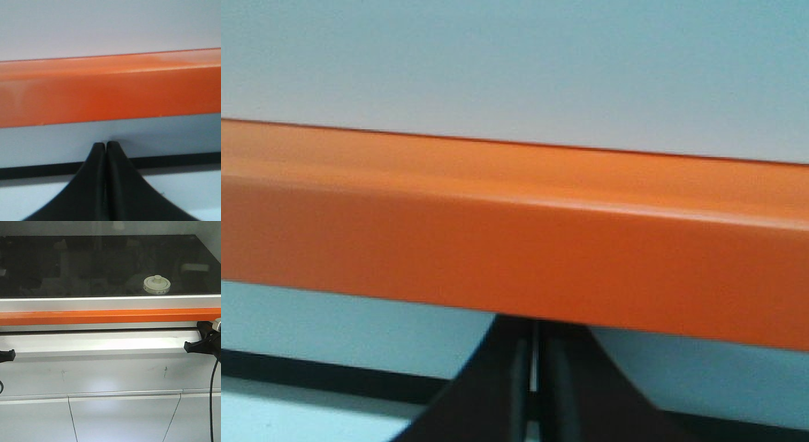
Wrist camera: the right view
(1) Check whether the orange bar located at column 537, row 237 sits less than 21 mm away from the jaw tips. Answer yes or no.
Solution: No.
